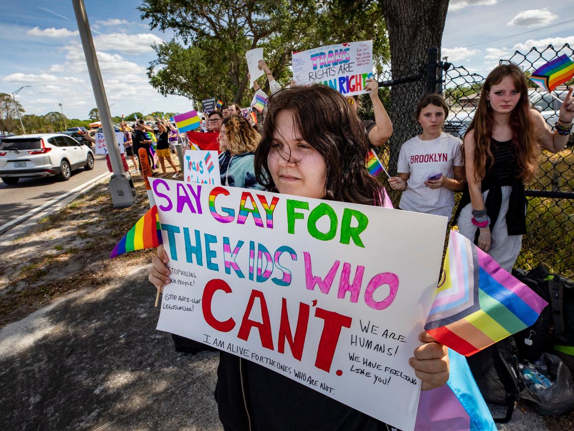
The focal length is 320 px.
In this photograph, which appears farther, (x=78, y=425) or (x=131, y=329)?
(x=131, y=329)

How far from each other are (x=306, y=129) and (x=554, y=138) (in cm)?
238

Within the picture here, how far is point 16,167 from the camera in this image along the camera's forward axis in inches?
437

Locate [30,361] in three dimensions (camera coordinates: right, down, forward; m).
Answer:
(-2.25, 1.28, 2.77)

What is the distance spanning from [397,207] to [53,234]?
6407mm

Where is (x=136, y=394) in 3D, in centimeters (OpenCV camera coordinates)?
(-112, 132, 234)

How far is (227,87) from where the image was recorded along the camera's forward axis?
30719 millimetres

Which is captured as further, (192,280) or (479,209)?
(479,209)

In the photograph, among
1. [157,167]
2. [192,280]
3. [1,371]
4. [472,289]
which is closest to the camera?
[472,289]

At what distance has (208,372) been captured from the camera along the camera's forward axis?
2.49 m

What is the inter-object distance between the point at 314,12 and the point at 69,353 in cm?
1756

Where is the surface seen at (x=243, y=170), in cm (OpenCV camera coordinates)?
(-42, -43, 305)

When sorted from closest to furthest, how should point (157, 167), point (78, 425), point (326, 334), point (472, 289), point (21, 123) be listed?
1. point (472, 289)
2. point (326, 334)
3. point (78, 425)
4. point (157, 167)
5. point (21, 123)

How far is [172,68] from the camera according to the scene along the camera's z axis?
2739 cm

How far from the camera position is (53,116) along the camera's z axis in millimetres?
79412

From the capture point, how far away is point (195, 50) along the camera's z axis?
25802 mm

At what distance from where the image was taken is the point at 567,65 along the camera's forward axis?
2149 millimetres

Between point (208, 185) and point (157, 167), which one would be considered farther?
point (157, 167)

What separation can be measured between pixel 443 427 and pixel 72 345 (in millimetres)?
3185

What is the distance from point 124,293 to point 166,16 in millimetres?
19492

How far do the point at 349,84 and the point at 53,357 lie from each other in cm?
411

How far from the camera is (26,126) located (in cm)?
6571

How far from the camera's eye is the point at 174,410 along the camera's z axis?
2.18m
